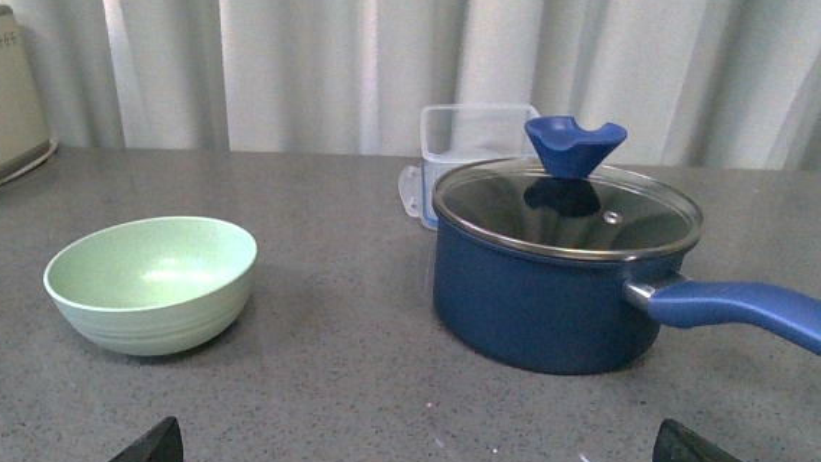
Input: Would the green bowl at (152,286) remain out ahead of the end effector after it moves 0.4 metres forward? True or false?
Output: False.
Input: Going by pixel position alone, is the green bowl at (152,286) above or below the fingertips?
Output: The green bowl at (152,286) appears above the fingertips in the image.
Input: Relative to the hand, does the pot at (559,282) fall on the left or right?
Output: It's right for the pot at (559,282).
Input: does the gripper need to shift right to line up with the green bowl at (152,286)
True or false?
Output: False.
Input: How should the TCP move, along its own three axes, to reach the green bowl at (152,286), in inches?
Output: It's 6.6 inches to the left, 5.5 inches down and 12.3 inches forward.
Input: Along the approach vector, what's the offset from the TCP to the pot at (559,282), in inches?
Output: 8.5 inches from the fingertips.
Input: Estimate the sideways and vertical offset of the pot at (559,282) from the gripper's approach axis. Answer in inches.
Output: The alignment correction needed for the pot at (559,282) in the gripper's frame is 4.2 inches to the right and 3.3 inches down.
